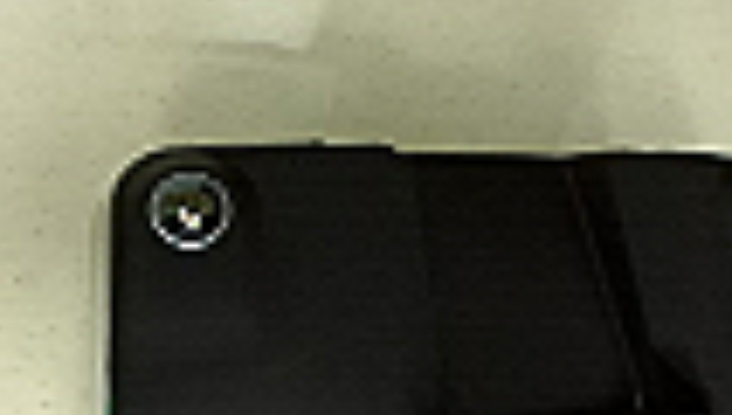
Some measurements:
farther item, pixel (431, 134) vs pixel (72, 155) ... Pixel (431, 134)
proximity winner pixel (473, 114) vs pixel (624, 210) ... Pixel (624, 210)
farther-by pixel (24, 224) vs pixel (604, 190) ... 0.138 m
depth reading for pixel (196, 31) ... 0.804 m
